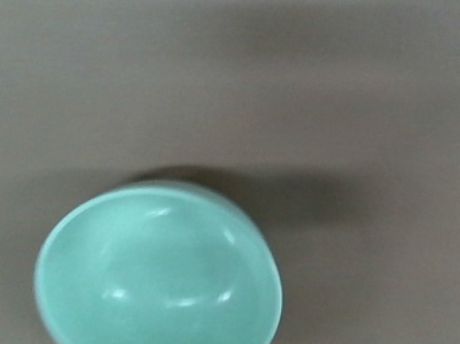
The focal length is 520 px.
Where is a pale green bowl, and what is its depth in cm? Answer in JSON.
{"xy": [159, 282], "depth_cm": 33.6}
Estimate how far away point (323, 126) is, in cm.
30.6
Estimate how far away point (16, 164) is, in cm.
30.8
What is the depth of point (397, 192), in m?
0.324
